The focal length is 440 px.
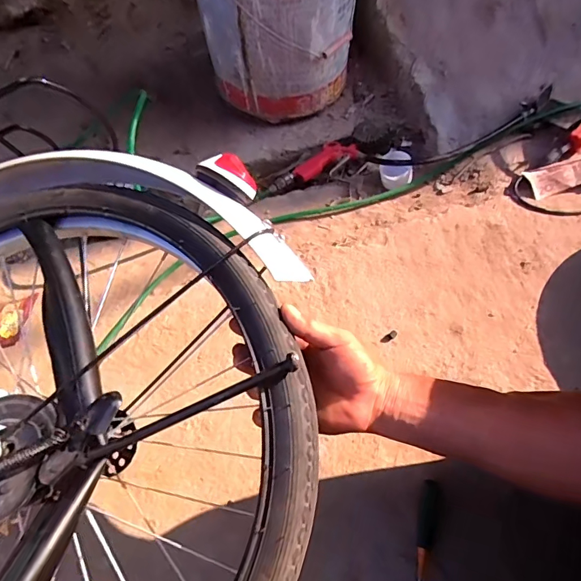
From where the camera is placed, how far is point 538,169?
0.771 metres

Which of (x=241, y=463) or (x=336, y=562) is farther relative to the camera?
(x=241, y=463)

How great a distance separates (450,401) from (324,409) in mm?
113

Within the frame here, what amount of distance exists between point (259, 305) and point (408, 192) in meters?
0.530

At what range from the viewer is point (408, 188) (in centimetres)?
81.7

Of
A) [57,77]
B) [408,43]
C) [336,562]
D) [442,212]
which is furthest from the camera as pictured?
[57,77]

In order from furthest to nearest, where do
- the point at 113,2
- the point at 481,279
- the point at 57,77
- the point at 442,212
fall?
1. the point at 113,2
2. the point at 57,77
3. the point at 442,212
4. the point at 481,279

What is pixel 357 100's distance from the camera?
922 mm

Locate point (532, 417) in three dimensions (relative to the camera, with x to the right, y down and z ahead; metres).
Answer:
(0.202, 0.107, 0.347)

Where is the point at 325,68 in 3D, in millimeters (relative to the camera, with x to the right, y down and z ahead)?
(65, -392, 827)

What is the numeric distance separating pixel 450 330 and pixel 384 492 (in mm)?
263

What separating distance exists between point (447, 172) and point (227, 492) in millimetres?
655

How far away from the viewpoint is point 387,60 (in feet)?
2.938

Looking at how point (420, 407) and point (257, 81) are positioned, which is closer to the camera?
point (420, 407)

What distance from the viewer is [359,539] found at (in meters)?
0.540

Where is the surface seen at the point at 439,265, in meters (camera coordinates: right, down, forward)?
(0.250, -0.039, 0.725)

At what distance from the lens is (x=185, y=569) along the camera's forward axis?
1.860 ft

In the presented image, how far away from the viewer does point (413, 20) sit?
891mm

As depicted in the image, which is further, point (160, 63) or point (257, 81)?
point (160, 63)

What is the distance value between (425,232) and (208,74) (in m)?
0.558

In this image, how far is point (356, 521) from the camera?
552 millimetres

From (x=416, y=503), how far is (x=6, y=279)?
0.774 metres

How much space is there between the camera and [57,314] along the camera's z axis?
1.392 ft
